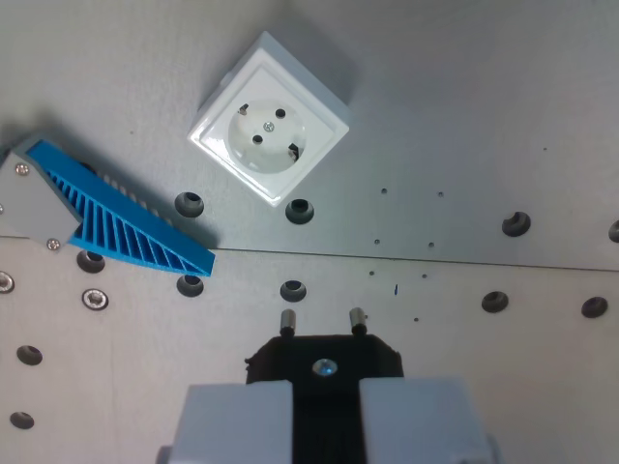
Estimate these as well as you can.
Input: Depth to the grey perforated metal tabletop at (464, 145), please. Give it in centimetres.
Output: 36.3 centimetres
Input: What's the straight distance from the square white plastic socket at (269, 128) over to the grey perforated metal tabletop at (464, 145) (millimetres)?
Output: 121 millimetres
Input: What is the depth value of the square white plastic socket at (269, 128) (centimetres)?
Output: 31.8 centimetres
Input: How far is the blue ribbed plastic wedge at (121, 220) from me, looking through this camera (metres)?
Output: 0.343 metres
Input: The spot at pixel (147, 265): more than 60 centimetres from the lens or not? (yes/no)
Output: No
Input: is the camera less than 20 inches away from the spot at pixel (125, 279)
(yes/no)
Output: Yes
